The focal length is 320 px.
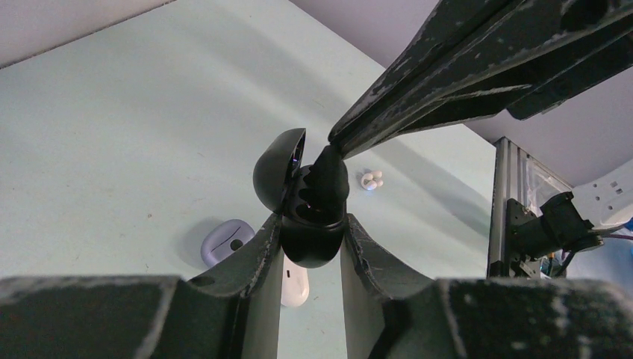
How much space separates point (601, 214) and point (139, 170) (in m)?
0.621

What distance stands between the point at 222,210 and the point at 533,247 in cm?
52.2

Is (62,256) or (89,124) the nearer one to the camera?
(62,256)

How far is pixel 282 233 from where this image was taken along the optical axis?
0.120m

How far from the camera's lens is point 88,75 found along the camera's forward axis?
0.420m

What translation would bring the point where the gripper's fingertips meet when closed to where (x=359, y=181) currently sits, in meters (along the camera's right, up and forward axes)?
(0.067, 0.017, 0.367)

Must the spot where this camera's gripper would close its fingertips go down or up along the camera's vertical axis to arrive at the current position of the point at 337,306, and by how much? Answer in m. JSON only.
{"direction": "down", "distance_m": 0.134}

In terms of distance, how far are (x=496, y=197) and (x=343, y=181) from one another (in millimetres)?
632

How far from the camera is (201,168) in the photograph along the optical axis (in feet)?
1.359

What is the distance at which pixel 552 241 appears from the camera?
52.8 centimetres

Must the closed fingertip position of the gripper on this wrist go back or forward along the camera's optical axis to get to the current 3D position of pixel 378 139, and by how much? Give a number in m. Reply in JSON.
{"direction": "back", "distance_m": 0.027}

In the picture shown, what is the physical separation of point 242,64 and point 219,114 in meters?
0.128

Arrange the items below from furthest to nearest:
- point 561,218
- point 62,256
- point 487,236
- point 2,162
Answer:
point 487,236 > point 561,218 > point 2,162 > point 62,256

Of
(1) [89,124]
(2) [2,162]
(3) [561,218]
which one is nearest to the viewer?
(2) [2,162]

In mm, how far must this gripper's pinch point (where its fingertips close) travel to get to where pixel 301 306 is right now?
257

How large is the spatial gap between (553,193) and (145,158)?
0.842 m

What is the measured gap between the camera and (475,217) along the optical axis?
591mm

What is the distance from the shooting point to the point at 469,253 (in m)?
0.533

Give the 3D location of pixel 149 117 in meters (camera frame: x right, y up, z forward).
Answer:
(-0.224, 0.082, 0.423)

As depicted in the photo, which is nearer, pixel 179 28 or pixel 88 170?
pixel 88 170

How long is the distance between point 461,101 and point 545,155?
816mm

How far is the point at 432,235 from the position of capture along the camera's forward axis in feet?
1.706

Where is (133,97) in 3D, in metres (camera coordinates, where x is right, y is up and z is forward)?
(-0.249, 0.111, 0.430)

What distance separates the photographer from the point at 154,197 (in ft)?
1.212

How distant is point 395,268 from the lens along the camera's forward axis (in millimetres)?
84

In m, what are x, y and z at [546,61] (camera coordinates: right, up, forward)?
(0.083, 0.043, 0.116)

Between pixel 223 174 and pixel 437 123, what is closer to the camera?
pixel 437 123
